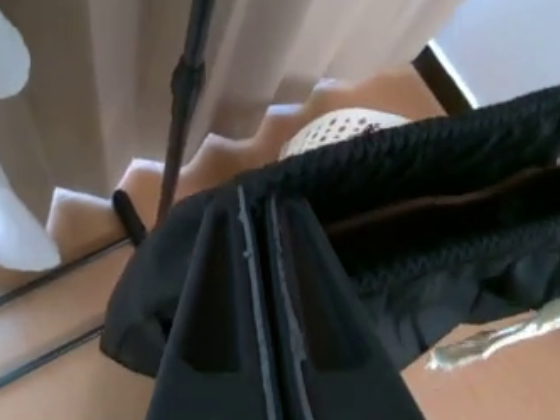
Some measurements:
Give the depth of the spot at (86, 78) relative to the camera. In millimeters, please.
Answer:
~820 mm
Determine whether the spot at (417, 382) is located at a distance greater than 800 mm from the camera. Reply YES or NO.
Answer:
YES
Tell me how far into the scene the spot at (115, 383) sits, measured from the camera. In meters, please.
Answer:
~1.207 m
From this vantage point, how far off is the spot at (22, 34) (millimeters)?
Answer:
~688 mm
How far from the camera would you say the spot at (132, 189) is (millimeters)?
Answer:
~1373 mm
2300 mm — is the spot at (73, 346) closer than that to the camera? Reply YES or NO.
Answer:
YES
